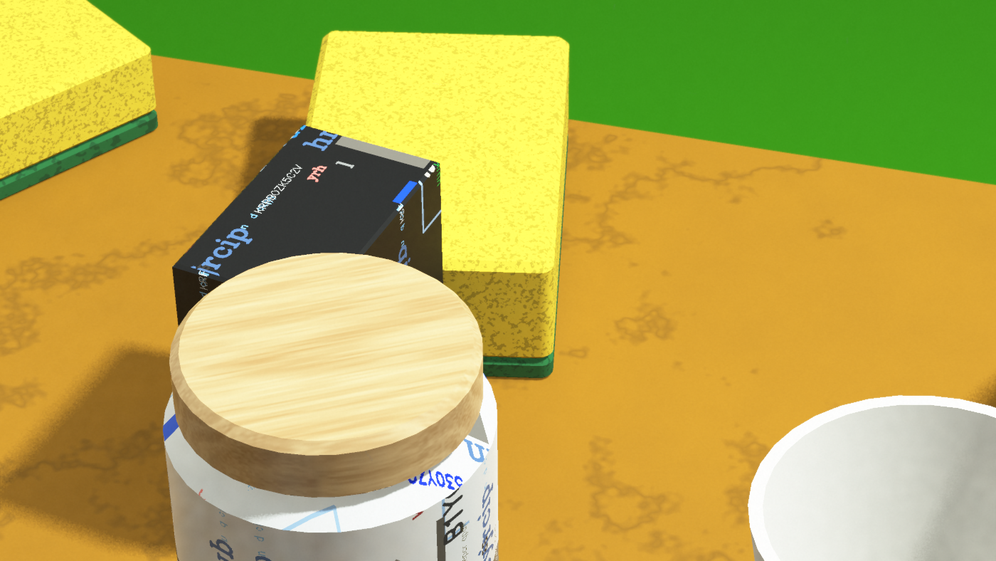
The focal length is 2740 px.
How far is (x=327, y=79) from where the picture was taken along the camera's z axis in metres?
0.76

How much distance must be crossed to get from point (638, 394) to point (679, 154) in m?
0.11

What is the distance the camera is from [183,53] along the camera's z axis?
2.25 metres

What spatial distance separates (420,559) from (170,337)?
0.645 ft

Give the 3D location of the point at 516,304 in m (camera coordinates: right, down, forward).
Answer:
(0.005, 0.006, 0.701)

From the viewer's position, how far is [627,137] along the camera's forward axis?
31.60 inches

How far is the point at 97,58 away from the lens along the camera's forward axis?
784 millimetres

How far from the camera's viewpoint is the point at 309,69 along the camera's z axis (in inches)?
87.71

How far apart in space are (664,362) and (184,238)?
143 mm

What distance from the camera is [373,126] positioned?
0.74m

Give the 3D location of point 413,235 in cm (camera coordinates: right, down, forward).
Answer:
(-2.0, -1.1, 65.2)

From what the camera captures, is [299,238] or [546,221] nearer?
[299,238]

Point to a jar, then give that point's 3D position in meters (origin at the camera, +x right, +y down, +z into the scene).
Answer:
[331,418], at (-0.033, 0.027, 0.537)

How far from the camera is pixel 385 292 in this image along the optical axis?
0.57 meters

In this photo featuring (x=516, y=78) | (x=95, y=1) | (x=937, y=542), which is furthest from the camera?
(x=95, y=1)

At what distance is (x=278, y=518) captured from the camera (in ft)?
1.78

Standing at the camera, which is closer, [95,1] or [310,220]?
[310,220]

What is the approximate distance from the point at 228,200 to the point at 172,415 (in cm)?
22.0
